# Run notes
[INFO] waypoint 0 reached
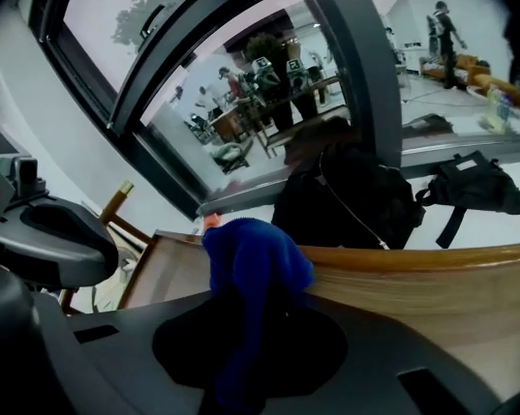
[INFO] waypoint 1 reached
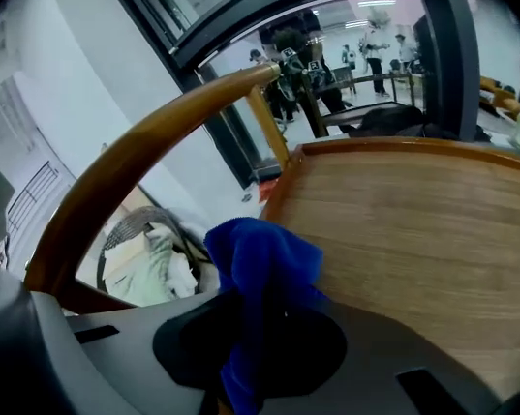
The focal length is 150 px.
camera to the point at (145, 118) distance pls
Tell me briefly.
Roughly 6.8 centimeters.
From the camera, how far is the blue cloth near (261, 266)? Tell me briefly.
Roughly 9.2 centimeters from the viewpoint.
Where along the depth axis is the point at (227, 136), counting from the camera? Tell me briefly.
Looks like 62.8 centimeters.
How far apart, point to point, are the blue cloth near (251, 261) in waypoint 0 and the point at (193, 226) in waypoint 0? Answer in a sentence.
My estimate is 82.5 centimeters.
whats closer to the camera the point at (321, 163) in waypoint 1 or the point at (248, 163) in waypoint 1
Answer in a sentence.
The point at (321, 163) in waypoint 1 is closer.
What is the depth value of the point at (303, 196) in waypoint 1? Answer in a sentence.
I'd say 16.3 centimeters.
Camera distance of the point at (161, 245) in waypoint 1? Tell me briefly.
Looks like 52.2 centimeters.
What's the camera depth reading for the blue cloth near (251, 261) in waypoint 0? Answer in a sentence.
The blue cloth near (251, 261) in waypoint 0 sits about 9.3 centimeters away.
